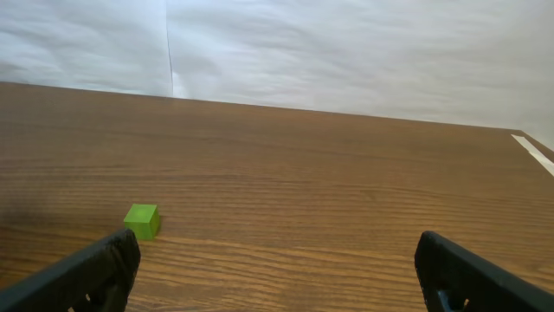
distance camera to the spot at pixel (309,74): 23.6 inches.
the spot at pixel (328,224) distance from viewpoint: 13.7 inches.
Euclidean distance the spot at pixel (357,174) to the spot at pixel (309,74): 10.2 inches.
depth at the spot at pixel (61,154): 16.6 inches.
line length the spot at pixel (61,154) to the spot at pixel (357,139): 19.5 inches.
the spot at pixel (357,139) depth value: 21.6 inches.
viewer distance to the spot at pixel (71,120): 20.0 inches.
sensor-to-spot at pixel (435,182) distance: 17.6 inches.
